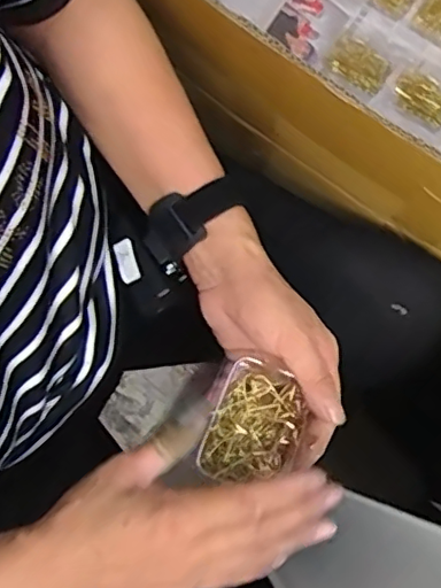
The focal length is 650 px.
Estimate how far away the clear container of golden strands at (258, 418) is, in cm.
42.4
